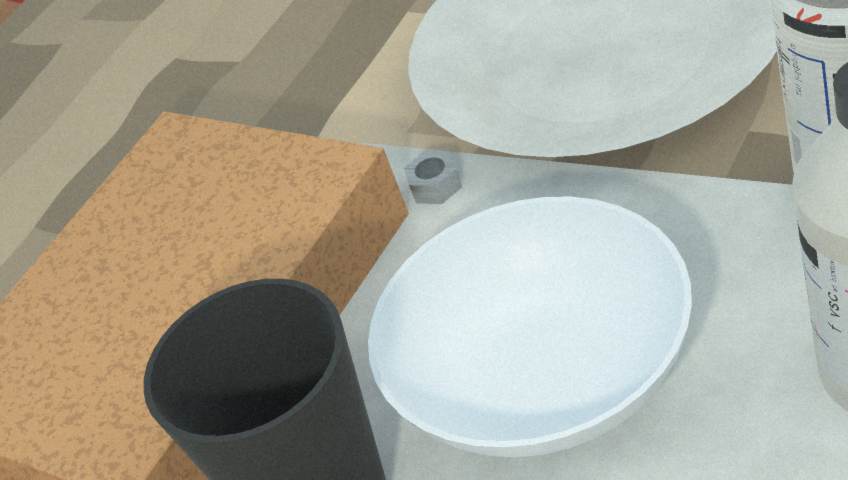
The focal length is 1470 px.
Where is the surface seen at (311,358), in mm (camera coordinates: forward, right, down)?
(620, -47, 50)

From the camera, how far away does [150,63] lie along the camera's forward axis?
0.934 meters

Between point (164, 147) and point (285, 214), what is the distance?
10.3 cm

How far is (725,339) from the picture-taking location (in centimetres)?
65.0

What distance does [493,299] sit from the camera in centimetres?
69.2

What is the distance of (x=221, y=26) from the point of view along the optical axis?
3.089ft

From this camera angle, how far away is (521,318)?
68.6 cm

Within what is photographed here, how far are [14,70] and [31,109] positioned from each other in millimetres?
53

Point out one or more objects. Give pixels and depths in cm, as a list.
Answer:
- bowl [531, 326]: 68.1 cm

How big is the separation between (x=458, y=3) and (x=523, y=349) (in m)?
0.264

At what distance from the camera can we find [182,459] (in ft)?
2.099

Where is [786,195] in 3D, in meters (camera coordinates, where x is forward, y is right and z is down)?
(0.702, 0.173, -0.021)

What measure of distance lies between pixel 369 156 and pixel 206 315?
0.159 m

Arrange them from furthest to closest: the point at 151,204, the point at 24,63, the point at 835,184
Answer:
the point at 24,63, the point at 151,204, the point at 835,184

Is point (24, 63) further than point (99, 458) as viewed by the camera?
Yes

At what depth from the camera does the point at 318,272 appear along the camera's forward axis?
703 mm

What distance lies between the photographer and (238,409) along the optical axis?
62.9 centimetres

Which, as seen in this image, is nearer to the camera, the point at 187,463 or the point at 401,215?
the point at 187,463
